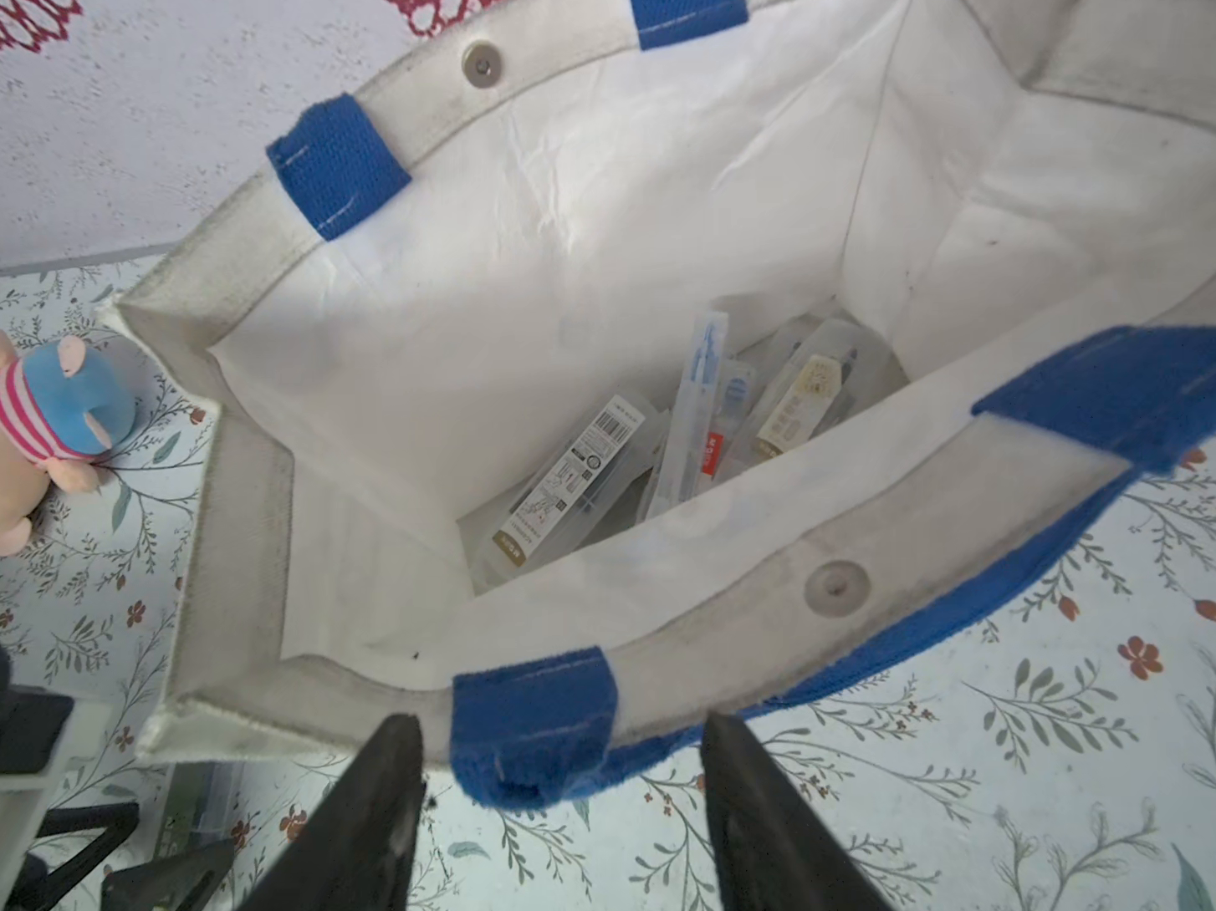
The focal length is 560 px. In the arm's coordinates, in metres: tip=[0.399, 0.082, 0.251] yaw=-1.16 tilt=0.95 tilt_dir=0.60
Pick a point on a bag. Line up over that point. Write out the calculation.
Bag: at (1056, 165)
Spot straight below the gripper: (590, 748)
Offset right in the image ≈ 0.140 m
Offset up in the image ≈ 0.145 m
Image right, in the arm's axes = (cos(yaw), sin(yaw)) = (cos(-1.16), sin(-1.16)) = (0.399, -0.917)
Image up, in the arm's axes = (-sin(yaw), cos(yaw)) = (0.917, 0.399)
Move = offset right × image right + offset up × image up = 0.140 × (0.399, -0.917) + 0.145 × (0.917, 0.399) = (0.189, -0.071) m
New position = tip + move = (0.399, 0.082) + (0.189, -0.071) = (0.588, 0.011) m
Distance to move = √(0.189² + (-0.071)²) = 0.202 m
Lined up before the move (within 0.02 m)? 0.202 ≥ 0.02, so no
